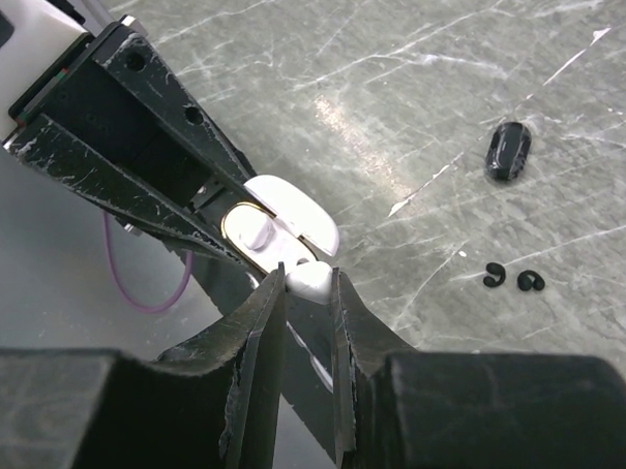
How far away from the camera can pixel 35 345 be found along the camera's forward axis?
515 mm

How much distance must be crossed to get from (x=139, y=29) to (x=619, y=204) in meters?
0.472

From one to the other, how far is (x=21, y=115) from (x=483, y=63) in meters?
0.460

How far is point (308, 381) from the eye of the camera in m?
0.043

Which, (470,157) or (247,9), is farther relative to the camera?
(247,9)

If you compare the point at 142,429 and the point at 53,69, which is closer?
the point at 142,429

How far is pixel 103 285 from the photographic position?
0.508m

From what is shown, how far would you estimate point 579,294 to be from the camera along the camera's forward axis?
1.360 feet

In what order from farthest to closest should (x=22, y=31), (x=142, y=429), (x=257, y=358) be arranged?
1. (x=22, y=31)
2. (x=257, y=358)
3. (x=142, y=429)

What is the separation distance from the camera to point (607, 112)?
433mm

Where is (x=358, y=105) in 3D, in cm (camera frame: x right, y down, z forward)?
(5.5, -15.4, 48.5)

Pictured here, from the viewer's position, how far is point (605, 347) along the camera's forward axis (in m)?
0.404

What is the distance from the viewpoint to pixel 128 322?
0.496 m

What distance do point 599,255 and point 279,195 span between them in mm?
393

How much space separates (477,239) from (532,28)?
0.845ft

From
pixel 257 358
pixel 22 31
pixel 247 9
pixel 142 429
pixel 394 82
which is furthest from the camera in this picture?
pixel 247 9

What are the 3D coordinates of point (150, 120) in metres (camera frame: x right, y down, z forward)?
(-0.082, -0.058, 0.206)

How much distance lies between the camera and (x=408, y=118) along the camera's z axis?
1.548 feet

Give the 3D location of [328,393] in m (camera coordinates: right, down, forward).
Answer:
(0.001, 0.012, 0.032)

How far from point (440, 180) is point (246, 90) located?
0.867 feet

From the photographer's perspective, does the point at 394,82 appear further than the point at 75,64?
Yes

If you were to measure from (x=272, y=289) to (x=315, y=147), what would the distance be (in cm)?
38.9

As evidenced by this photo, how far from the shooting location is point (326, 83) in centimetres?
49.6
